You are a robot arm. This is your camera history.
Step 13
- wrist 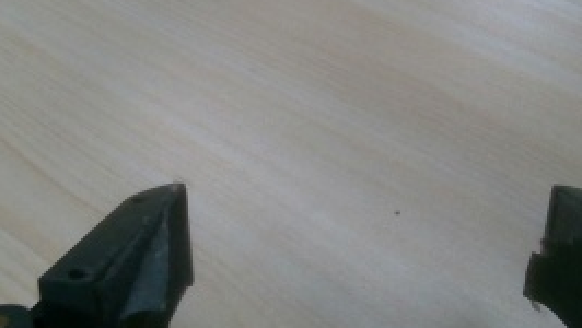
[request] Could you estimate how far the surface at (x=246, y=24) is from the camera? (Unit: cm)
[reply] Estimated at 18.7 cm.
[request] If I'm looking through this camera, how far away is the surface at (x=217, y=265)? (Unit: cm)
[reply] I'd say 14.3 cm.
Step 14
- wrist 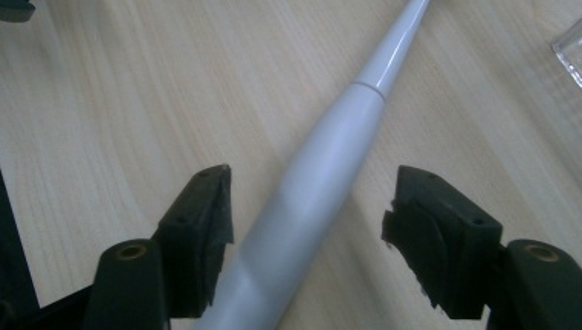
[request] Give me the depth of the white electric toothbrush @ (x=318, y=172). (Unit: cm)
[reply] Depth: 11.7 cm.
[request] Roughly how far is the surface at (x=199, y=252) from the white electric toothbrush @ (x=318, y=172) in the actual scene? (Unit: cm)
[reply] The distance is about 6.0 cm.
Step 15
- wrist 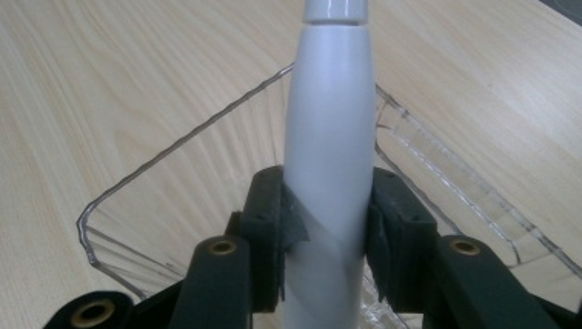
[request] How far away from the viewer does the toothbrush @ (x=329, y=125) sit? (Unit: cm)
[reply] That's 8.0 cm.
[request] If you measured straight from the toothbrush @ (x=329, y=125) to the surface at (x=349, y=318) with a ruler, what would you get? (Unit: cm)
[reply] Approximately 5.6 cm.
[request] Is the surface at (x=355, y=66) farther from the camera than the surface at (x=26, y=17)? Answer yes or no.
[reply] No
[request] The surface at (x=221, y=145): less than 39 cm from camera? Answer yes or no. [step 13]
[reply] Yes
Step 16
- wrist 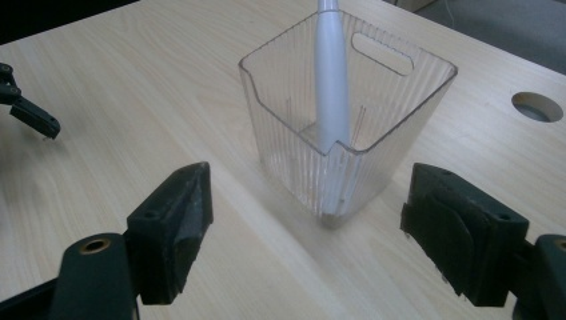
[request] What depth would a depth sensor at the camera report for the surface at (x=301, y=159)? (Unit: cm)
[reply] 19.7 cm.
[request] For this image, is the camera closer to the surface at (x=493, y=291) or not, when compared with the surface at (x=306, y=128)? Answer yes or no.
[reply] Yes
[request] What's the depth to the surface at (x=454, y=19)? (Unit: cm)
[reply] The depth is 165.8 cm.
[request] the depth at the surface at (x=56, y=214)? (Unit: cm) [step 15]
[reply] About 20.2 cm.
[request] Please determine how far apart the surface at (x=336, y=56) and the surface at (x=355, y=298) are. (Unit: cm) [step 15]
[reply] Somewhere around 6.6 cm.
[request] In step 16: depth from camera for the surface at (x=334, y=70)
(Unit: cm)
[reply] Depth: 20.4 cm.
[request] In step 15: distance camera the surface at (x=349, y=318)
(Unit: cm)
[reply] Roughly 9.4 cm from the viewpoint.
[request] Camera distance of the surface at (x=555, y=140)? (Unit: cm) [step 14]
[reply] Around 14.0 cm.
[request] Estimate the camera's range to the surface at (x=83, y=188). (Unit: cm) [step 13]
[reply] It's 16.1 cm away.
